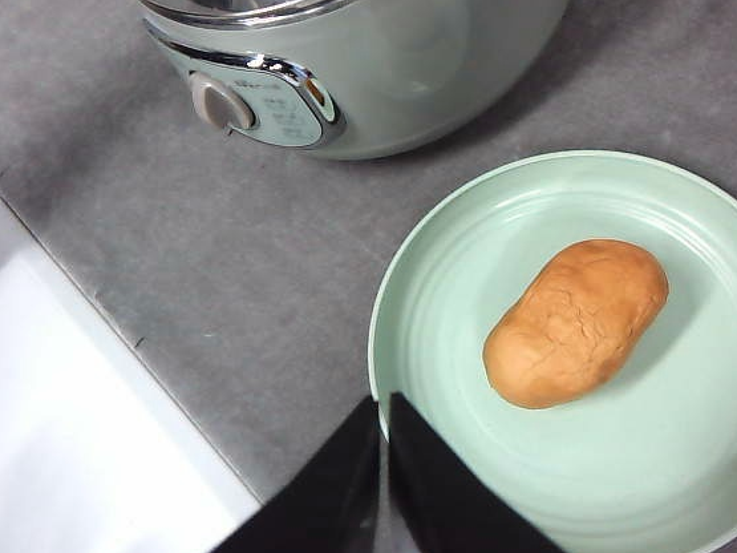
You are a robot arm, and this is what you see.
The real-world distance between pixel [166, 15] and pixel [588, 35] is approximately 9.5 inches.
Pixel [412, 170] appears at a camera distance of 14.6 inches.
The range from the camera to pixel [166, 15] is 11.4 inches.
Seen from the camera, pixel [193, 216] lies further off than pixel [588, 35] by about 2.2 inches.
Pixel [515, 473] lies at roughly 11.4 inches from the camera.
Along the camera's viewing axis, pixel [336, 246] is 14.6 inches out.
